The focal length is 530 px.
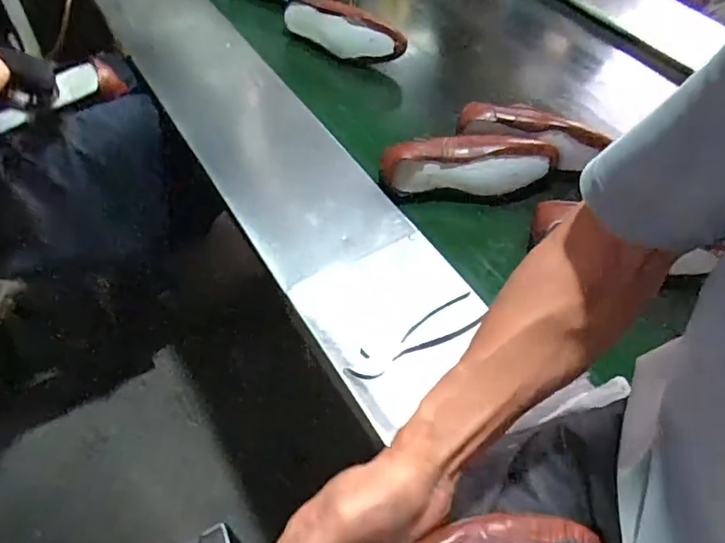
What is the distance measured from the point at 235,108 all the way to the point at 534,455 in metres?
1.25

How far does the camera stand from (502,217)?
849mm

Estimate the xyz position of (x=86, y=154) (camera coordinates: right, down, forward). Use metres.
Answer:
(-0.503, -0.212, 0.969)

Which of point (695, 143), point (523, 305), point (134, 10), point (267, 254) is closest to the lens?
point (695, 143)

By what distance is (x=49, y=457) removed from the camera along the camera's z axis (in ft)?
3.97

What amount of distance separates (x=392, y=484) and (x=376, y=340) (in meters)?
0.34

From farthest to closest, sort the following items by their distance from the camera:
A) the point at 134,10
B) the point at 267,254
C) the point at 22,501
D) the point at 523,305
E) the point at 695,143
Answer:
the point at 134,10 > the point at 22,501 > the point at 267,254 > the point at 523,305 > the point at 695,143

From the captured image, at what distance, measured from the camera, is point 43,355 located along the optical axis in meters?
1.17

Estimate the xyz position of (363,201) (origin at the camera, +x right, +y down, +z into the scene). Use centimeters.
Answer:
(0.2, -10.9, 83.0)

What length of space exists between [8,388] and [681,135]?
133.7 centimetres

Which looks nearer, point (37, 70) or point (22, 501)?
point (37, 70)

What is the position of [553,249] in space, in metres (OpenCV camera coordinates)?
(0.142, -0.016, 0.395)

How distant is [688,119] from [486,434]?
0.23 m

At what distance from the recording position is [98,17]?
128.7cm

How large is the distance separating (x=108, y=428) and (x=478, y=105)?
1.09 meters

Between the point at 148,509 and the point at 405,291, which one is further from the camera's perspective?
the point at 148,509

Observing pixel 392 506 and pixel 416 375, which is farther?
pixel 416 375

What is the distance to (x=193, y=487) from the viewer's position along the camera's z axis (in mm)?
1317

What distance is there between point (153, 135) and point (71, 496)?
85.3 centimetres

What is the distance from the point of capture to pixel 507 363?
37.2cm

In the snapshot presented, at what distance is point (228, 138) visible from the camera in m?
1.47

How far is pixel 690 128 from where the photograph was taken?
0.28 m

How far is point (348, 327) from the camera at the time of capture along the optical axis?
0.68 m
